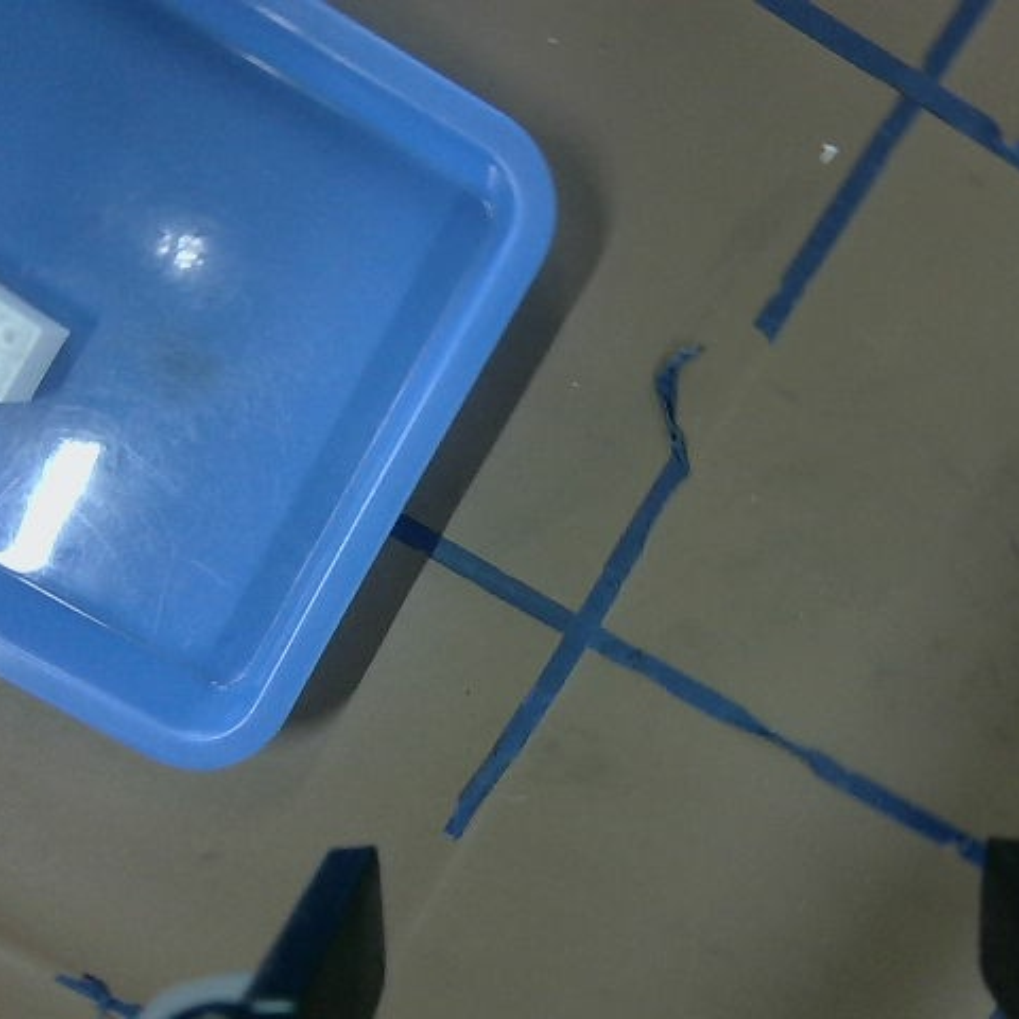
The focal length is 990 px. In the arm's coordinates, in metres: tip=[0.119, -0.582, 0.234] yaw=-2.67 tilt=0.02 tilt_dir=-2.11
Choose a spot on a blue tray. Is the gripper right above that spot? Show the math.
Blue tray: pixel (285, 234)
Where the gripper would land: (631, 606)
Gap right in the image ≈ -0.125 m
Gap up in the image ≈ 0.144 m
Image right, in the arm's axes = (cos(yaw), sin(yaw)) = (cos(-2.67), sin(-2.67)) = (-0.891, -0.454)
Image up, in the arm's axes = (-sin(yaw), cos(yaw)) = (0.454, -0.891)
Move = gap right × image right + gap up × image up = -0.125 × (-0.891, -0.454) + 0.144 × (0.454, -0.891) = (0.177, -0.072) m
Target = tip + move = (0.119, -0.582) + (0.177, -0.072) = (0.296, -0.654) m
Distance to move = √(0.177² + (-0.072)²) = 0.191 m
Lined up (within 0.02 m)? 0.191 ≥ 0.02, so no
